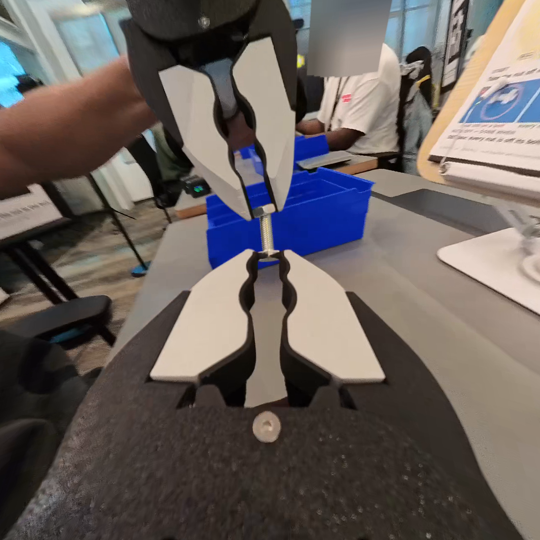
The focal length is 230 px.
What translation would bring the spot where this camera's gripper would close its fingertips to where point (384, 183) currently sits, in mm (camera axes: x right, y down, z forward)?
(335, -244, 521)

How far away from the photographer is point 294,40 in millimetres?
126

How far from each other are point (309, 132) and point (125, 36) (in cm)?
144.3

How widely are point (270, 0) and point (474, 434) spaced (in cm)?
31.0

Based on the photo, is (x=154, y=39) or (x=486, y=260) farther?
(x=486, y=260)

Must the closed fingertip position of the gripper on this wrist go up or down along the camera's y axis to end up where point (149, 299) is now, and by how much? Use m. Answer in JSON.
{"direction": "down", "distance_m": 0.062}

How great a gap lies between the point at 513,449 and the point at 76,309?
0.61 metres

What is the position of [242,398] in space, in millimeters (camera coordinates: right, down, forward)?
(-27, 126, 221)

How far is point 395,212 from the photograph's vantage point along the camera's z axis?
494 mm

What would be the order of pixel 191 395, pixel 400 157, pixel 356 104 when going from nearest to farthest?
pixel 191 395 < pixel 356 104 < pixel 400 157

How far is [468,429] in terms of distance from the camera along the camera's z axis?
0.556 ft

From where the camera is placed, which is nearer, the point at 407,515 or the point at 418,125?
the point at 407,515

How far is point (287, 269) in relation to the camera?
110 millimetres

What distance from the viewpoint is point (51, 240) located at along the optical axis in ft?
11.63

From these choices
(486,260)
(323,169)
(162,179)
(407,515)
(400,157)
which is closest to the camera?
(407,515)

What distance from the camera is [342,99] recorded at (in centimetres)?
113.0

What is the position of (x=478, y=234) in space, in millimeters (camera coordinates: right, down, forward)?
(339, -57, 369)

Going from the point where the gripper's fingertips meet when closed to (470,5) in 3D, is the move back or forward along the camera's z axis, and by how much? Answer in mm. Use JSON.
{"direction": "forward", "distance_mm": 563}

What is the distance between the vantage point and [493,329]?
0.756 feet

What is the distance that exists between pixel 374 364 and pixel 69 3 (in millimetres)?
5755

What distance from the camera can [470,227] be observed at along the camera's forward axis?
38.9 cm

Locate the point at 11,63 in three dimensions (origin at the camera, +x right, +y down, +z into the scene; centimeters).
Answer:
(-370.7, -296.0, 325.1)

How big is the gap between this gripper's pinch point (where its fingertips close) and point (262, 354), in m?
0.16

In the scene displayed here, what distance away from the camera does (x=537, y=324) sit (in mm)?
225

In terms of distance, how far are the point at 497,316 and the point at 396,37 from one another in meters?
6.45

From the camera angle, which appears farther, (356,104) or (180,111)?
(356,104)

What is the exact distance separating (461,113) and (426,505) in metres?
0.38
